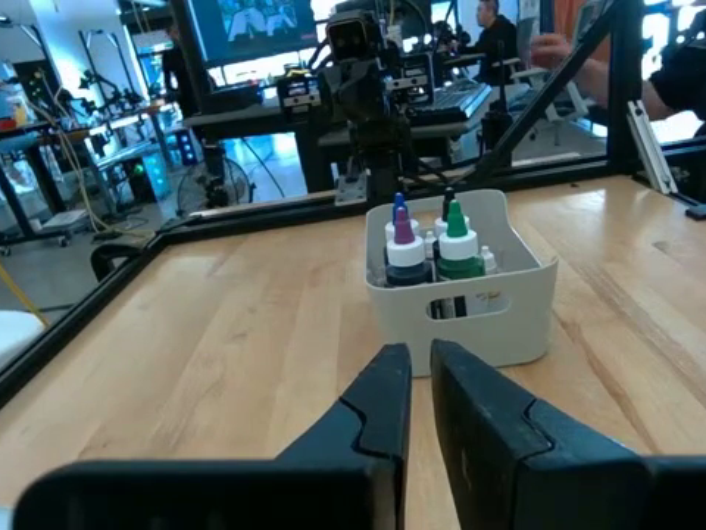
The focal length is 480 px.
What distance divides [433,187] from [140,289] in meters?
0.463

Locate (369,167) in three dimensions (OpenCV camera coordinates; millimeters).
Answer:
(27, -153, 751)

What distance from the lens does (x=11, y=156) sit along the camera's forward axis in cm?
382.3

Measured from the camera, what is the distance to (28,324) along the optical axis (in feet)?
3.879

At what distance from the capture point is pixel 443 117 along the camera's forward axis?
39.96 inches

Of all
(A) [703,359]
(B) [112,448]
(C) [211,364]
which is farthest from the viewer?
(C) [211,364]

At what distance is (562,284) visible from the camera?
45.8 cm

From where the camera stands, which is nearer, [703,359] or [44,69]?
[703,359]

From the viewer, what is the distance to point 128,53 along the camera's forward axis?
4030 millimetres

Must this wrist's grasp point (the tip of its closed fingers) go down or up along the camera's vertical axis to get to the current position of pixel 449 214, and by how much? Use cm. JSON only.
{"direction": "up", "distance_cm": 5.7}

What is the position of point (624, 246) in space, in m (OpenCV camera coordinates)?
(0.298, -0.020, 0.510)

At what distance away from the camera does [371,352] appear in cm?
41.4

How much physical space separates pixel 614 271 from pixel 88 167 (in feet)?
13.680

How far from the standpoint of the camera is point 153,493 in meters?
0.036

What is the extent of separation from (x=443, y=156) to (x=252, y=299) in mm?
647

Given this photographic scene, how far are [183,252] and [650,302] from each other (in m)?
0.641

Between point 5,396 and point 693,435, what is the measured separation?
0.557 m

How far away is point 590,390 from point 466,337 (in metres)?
0.091

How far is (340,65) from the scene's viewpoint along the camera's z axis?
1.838 ft

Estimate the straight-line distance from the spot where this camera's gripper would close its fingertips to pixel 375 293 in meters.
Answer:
0.227

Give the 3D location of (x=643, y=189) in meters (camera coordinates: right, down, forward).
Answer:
(0.412, -0.107, 0.657)

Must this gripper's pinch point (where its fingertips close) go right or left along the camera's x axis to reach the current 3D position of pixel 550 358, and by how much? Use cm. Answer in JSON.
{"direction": "right", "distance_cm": 13.9}

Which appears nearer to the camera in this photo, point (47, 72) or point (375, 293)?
point (375, 293)

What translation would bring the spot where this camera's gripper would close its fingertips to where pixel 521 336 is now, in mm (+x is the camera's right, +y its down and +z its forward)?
(111, 33, 240)

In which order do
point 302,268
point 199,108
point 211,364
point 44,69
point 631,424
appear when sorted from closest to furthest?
point 631,424 < point 211,364 < point 302,268 < point 199,108 < point 44,69

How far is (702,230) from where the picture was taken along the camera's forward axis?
509 millimetres

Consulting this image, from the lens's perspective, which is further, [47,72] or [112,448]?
[47,72]
